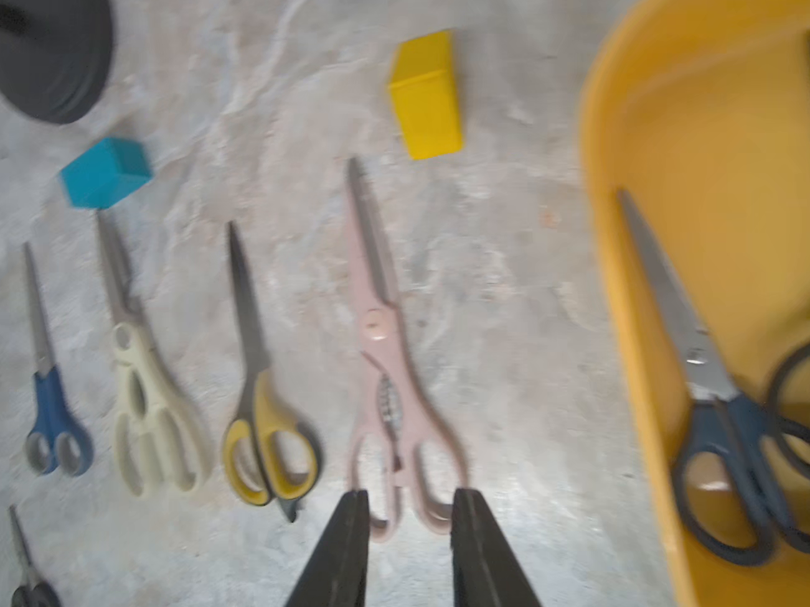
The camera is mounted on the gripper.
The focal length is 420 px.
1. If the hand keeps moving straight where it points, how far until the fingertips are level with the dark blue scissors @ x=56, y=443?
17.7 centimetres
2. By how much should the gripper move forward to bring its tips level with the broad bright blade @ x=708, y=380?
8.6 centimetres
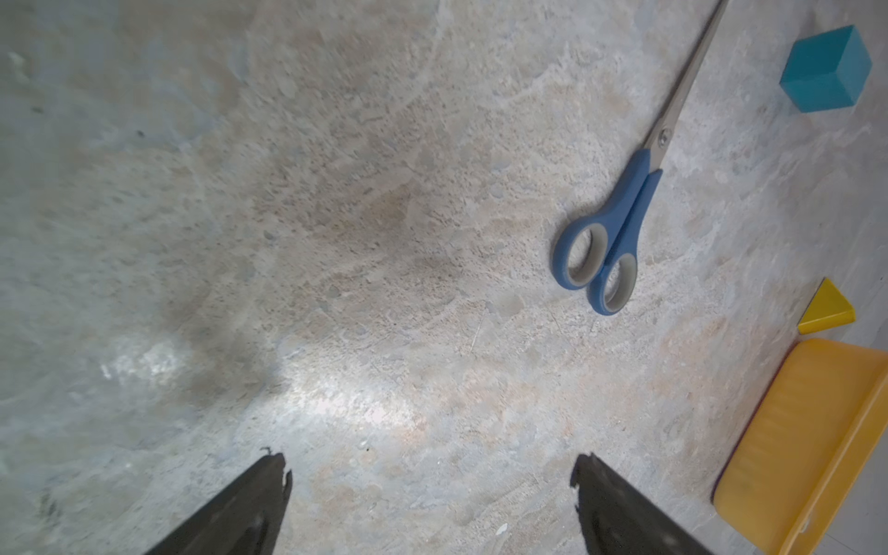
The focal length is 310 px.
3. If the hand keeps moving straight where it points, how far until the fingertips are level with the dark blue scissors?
9.4 centimetres
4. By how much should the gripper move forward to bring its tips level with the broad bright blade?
11.5 centimetres
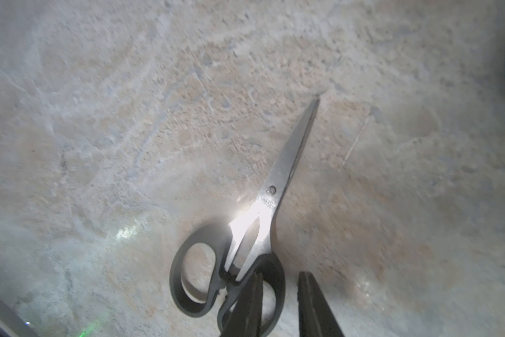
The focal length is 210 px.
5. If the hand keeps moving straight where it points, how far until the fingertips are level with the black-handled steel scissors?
0.8 centimetres
